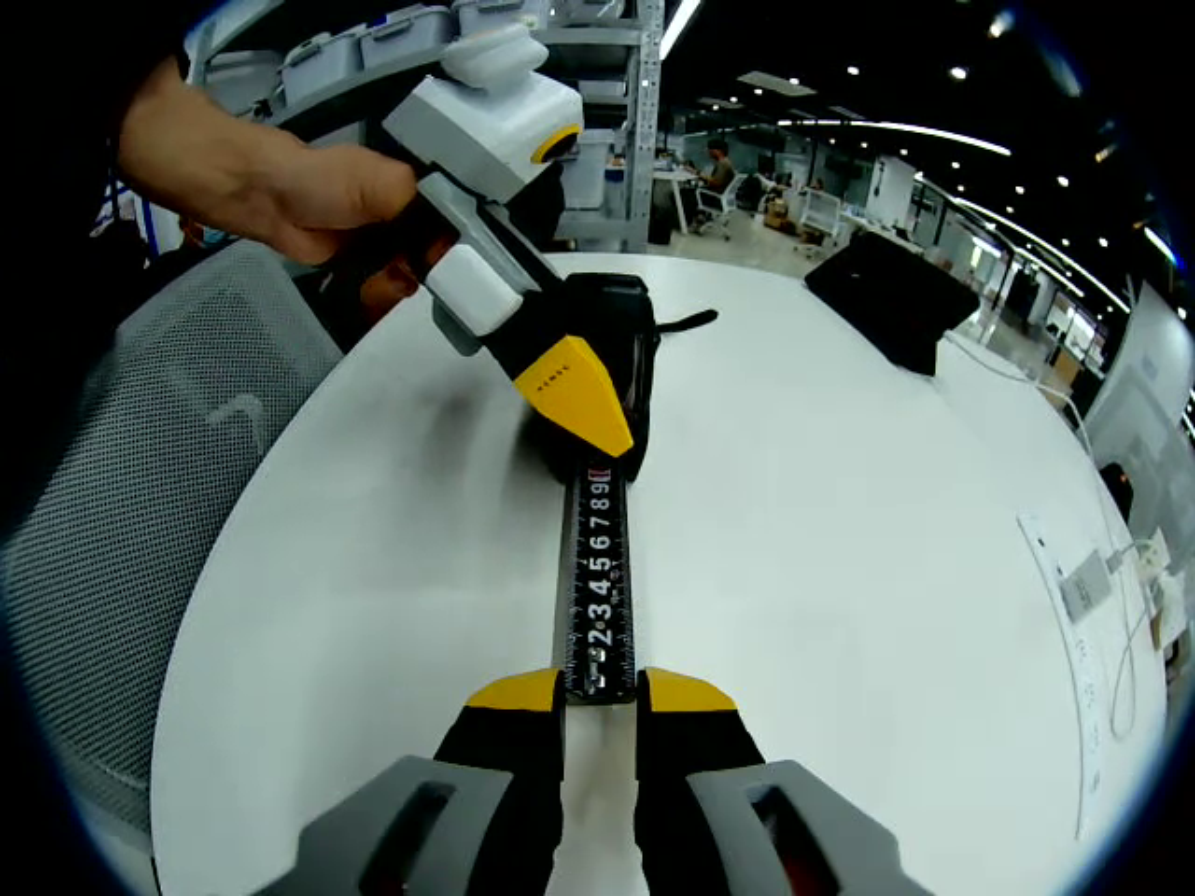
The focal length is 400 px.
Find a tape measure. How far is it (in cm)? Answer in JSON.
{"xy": [600, 626], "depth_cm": 12.2}
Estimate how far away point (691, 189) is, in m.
3.30
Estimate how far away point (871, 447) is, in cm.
23.2
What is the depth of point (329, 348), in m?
0.28
